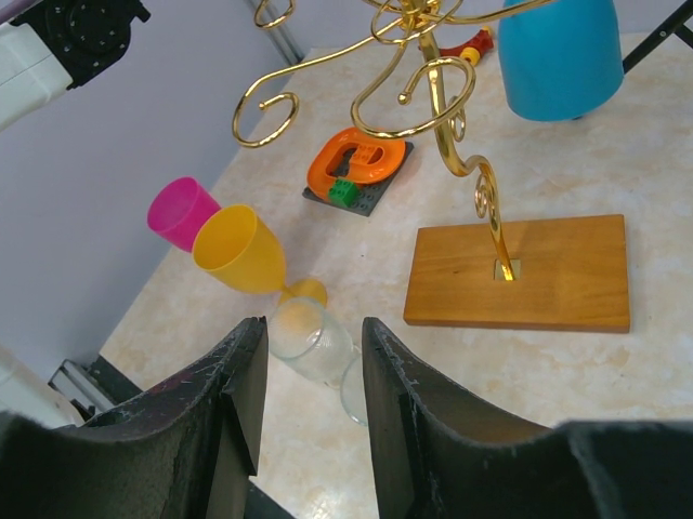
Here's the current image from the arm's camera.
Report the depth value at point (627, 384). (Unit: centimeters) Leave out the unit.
41.3
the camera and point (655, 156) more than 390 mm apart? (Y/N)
Y
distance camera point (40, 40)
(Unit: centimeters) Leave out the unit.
31.9
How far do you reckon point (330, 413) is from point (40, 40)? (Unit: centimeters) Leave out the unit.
43.0
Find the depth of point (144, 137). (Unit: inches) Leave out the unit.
30.7
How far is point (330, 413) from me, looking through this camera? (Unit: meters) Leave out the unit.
0.517
